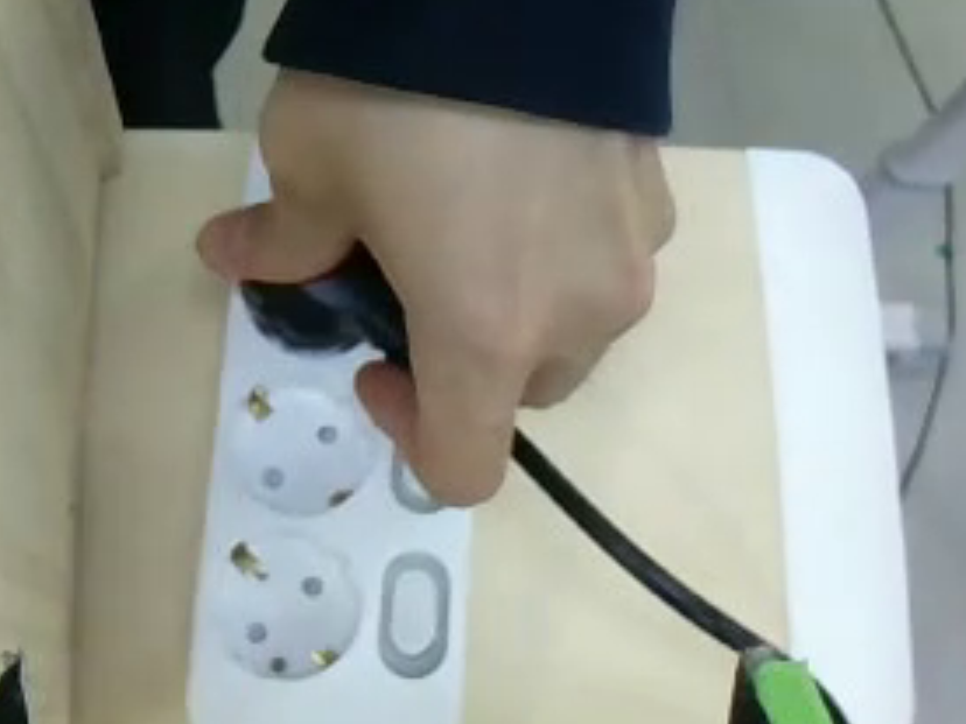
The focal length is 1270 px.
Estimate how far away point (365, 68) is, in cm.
25.9
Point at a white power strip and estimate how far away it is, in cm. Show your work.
Position in the image: (334, 568)
Endpoints: (208, 527), (466, 548)
Size in the image = sqrt((466 - 208)^2 + (548 - 527)^2) = 259 px
True size ≈ 6.6 cm
Distance = focal length * true size / size in the image = 1270 * 6.6 / 259 = 32.4 cm
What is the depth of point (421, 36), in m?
0.26
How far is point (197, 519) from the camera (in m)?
0.36
